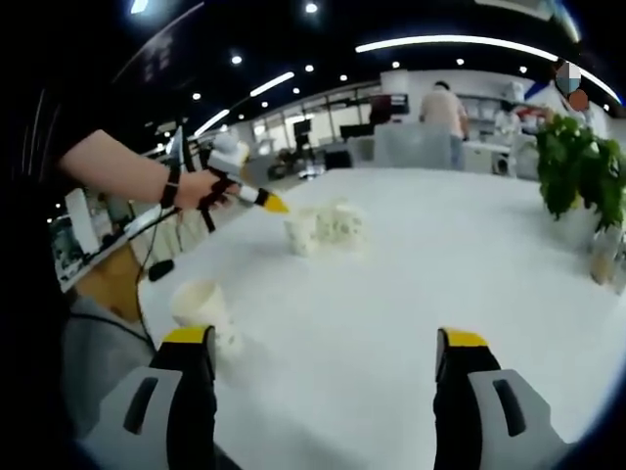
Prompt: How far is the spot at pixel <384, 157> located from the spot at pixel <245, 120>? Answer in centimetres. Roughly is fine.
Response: approx 555cm

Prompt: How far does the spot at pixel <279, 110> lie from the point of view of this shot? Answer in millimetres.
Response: It's about 5002mm away.

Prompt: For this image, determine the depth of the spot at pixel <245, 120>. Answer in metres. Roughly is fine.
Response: Roughly 5.02m.

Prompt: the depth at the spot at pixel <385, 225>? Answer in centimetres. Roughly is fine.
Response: Approximately 48cm.

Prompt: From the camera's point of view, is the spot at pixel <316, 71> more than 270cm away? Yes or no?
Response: Yes.

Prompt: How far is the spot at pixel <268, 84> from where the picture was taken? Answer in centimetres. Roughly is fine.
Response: It's 363cm away.

